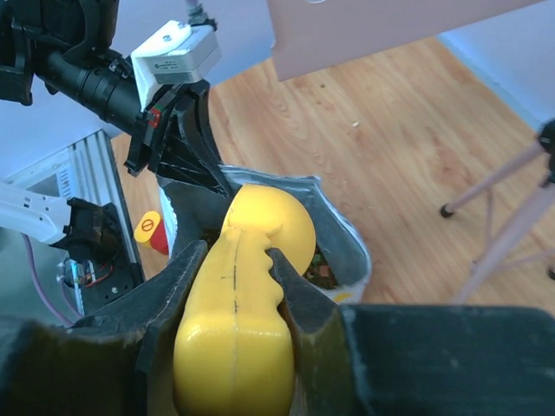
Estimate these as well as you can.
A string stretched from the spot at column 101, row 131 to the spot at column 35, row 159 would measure sixteen centimetres.
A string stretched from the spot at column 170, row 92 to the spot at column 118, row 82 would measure five centimetres.
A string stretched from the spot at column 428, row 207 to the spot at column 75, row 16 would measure fifty-four centimetres.
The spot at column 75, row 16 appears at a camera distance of twenty-six centimetres.
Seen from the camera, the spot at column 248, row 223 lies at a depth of seventeen centimetres.
